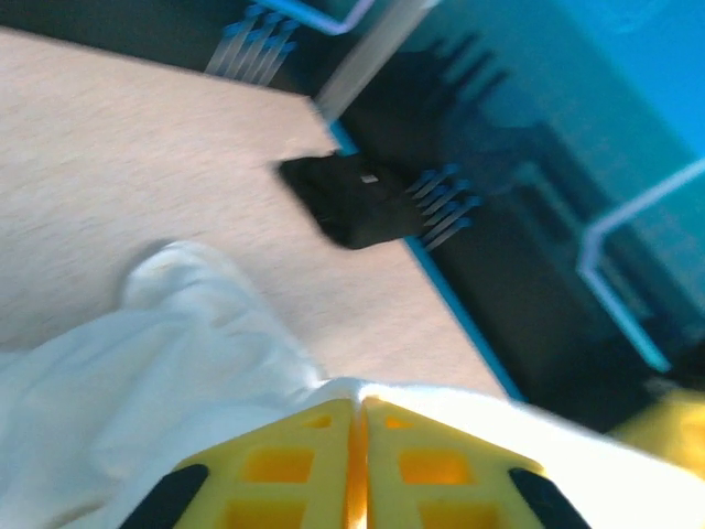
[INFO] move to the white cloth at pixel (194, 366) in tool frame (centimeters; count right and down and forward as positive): [-12.2, 13.9, 17.8]
